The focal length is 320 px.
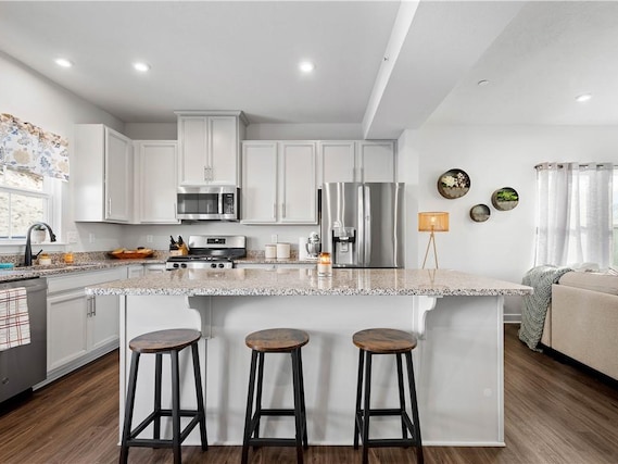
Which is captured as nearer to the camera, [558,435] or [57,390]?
[558,435]

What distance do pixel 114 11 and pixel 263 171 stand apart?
6.98ft

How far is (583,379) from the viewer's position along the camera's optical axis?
256cm

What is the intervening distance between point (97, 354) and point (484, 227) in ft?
15.7

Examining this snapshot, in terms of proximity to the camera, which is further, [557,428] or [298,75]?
[298,75]

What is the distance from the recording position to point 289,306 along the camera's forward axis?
1830 millimetres

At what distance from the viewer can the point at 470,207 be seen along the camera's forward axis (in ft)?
14.1

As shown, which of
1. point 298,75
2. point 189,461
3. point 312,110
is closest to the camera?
point 189,461

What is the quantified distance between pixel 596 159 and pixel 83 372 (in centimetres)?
642

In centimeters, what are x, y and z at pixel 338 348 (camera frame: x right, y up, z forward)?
(17, -66, 181)

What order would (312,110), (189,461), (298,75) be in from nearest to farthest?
(189,461) < (298,75) < (312,110)

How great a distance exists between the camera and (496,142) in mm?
4276

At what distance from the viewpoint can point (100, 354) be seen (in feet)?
10.5

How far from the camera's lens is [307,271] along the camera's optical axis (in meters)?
2.37

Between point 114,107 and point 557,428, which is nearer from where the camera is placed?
point 557,428

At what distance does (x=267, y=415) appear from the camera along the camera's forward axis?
1775mm

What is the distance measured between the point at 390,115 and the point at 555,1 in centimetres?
144

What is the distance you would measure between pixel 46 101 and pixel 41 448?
292 centimetres

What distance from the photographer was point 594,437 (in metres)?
1.82

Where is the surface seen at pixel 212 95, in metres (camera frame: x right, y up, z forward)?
(-1.01, 1.44, 3.40)

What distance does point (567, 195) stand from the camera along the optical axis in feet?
13.3

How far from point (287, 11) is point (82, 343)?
3.16m

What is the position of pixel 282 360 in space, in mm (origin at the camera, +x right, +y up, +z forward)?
(-144, -725, 1804)
